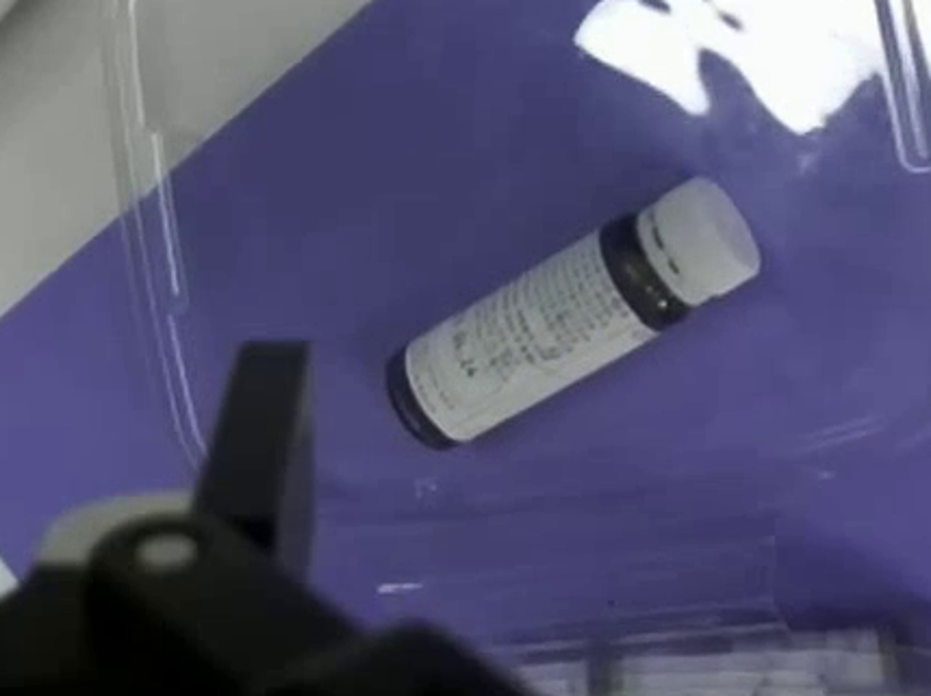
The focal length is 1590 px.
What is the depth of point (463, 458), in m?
0.355
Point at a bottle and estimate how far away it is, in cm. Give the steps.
Pixel: (667, 259)
Edge pixels: (400, 416), (741, 216)
Size in the image = √((741 - 400)² + (416 - 216)²) = 395 px
Physical size ≈ 8.0 cm
Depth = focal length × physical size / size in the image = 1590 × 8.0 / 395 = 32.2 cm
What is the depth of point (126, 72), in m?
0.361
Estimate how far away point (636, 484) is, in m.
0.342
